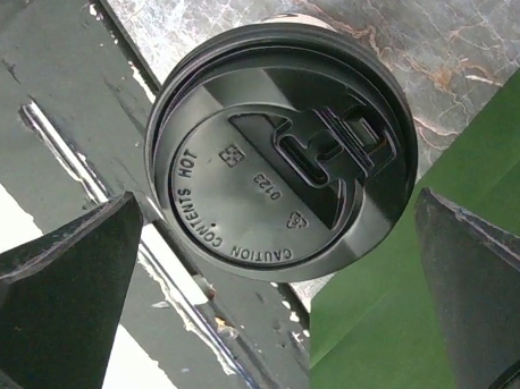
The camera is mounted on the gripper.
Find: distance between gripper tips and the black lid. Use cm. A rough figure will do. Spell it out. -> Two centimetres
